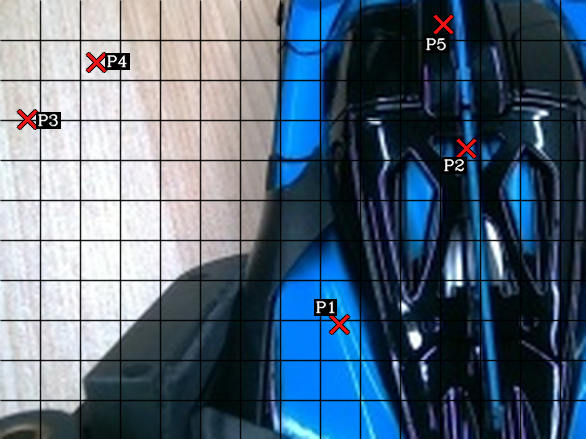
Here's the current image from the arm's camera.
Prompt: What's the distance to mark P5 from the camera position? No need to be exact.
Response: 3 inches

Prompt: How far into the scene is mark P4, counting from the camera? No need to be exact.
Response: 6 inches

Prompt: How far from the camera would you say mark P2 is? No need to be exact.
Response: 3 inches

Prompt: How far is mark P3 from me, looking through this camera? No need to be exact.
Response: 6 inches

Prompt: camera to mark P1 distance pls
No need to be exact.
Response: 3 inches

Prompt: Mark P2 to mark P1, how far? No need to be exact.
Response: 1 inch

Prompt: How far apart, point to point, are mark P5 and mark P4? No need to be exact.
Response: 4 inches

